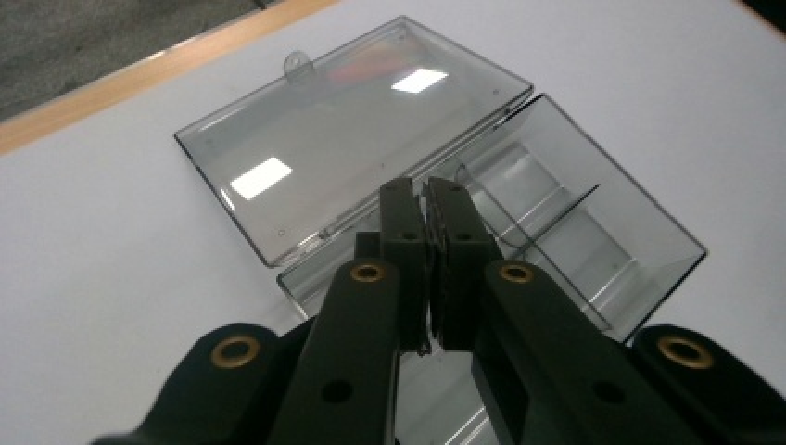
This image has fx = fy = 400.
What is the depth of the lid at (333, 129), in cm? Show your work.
True span ≈ 19.3 cm
Endpoints: (225, 205), (455, 45)
Apparent span = √((455 − 225)² + (205 − 45)²) = 280 px
Depth = focal length × true span ÷ apparent span = 400 × 19.3 ÷ 280 = 27.6 cm
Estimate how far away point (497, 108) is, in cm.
23.7
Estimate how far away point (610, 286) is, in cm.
24.5
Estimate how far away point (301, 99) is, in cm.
27.0
